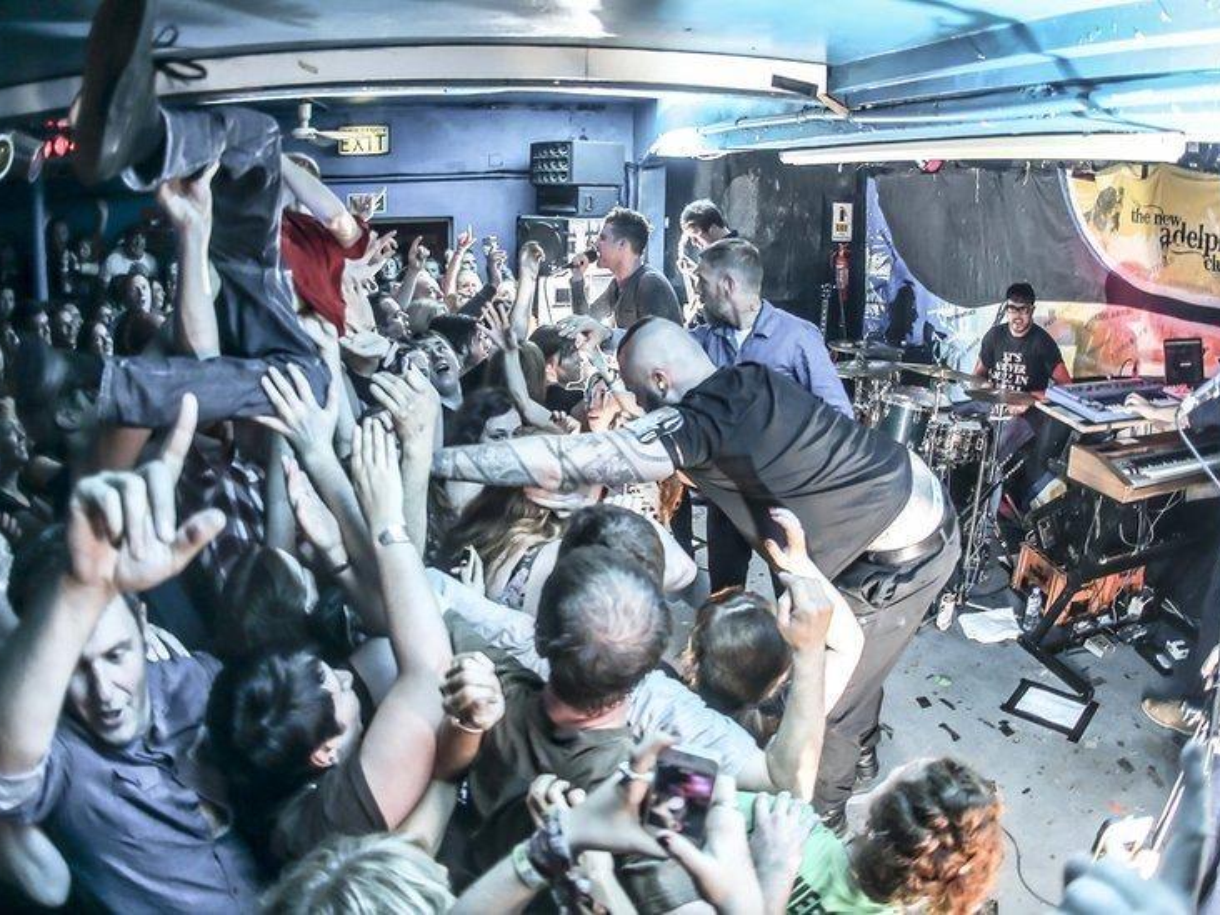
<question>The drum hardware stand located at (980, 515) is less than 5 metres from camera, true?</question>
<answer>yes</answer>
<question>Figure out the depth difference between the surface at (975, 230) and the closer surface at (149, 514)
(Unit: meters) Just the number.</question>
<answer>1.19</answer>
<question>Say the depth of the surface at (759, 304). (Unit: meters) Just the number.</question>
<answer>2.79</answer>
<question>What depth does the camera see the surface at (29, 430) at, in meters? Just the number.</question>
<answer>2.07</answer>
<question>How far is the surface at (29, 430) located from the drum hardware stand located at (980, 515), in meters? Just the number.</question>
<answer>2.84</answer>
